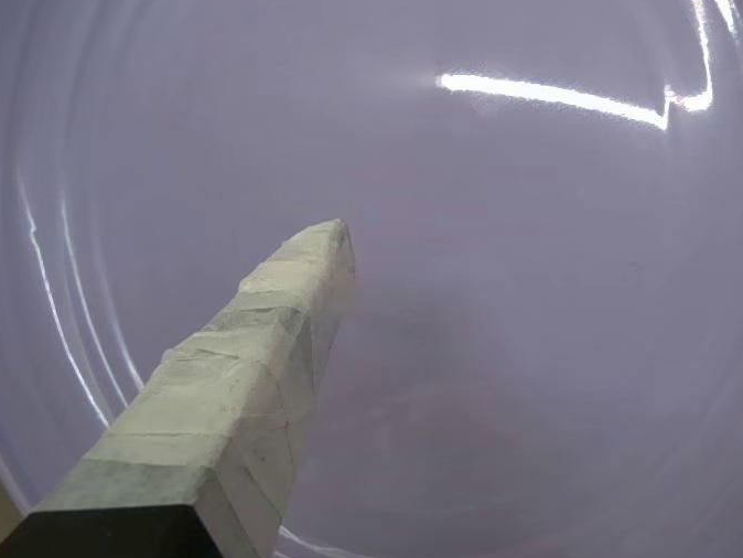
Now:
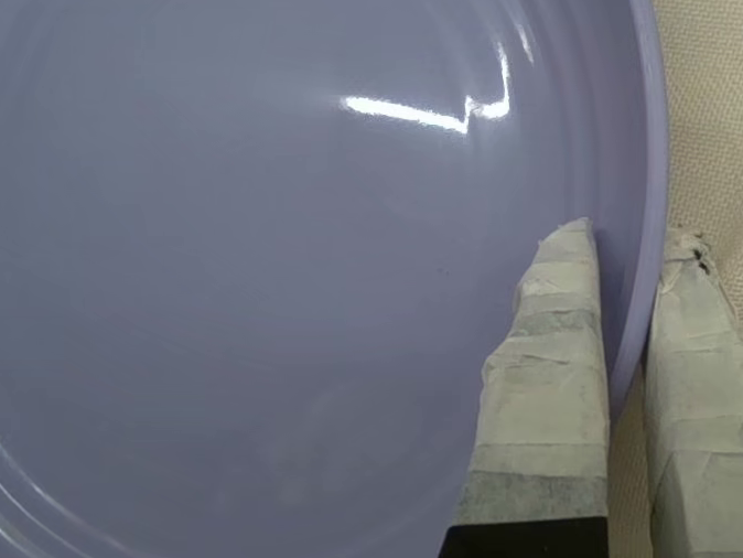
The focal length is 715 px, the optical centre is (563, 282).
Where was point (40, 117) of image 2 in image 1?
[114, 110]
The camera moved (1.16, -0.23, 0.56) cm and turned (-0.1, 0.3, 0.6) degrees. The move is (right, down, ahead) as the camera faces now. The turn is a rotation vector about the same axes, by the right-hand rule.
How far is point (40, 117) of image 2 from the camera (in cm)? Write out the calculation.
Same point in image 1: (114, 110)
Lens distortion: too large to triangulate
Depth ≈ 15.8 cm
